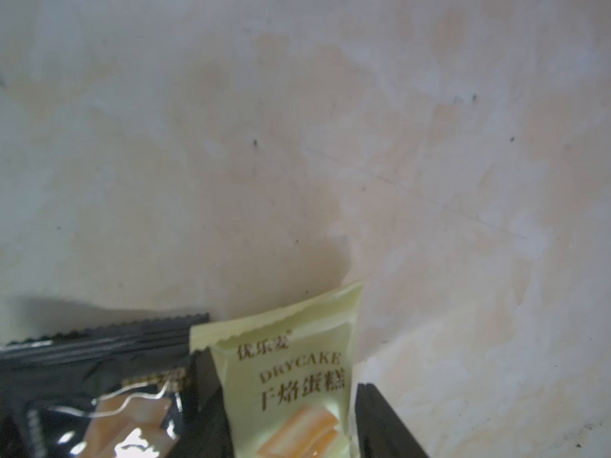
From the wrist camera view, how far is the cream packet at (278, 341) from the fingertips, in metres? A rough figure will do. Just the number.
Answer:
0.03
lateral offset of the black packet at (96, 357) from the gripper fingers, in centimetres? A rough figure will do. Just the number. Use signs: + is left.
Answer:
6
